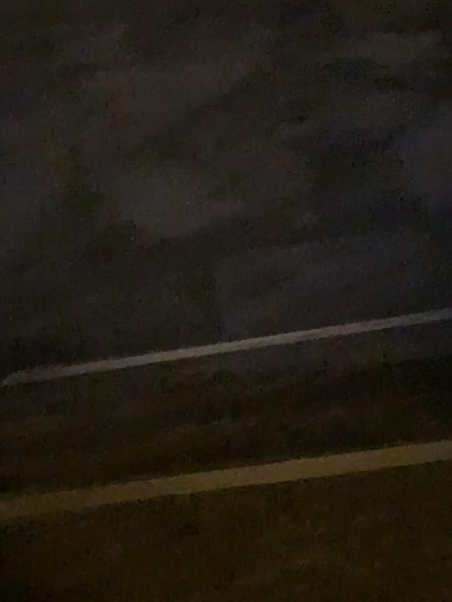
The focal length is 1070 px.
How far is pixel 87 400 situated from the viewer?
284cm

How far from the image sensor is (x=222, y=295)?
12.6ft

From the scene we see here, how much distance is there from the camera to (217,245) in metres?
4.14

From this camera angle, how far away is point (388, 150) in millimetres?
4617

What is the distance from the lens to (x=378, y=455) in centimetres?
199

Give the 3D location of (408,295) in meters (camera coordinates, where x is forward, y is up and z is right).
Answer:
(3.68, 0.02, 0.62)

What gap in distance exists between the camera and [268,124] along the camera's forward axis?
4971 mm

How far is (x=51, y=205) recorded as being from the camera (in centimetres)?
457

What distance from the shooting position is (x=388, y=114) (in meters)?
4.91

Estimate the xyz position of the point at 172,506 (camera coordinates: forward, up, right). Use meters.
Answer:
(1.93, -0.37, -0.10)

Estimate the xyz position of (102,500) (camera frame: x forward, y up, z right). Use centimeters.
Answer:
(196, -37, -23)

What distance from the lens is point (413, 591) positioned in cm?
172
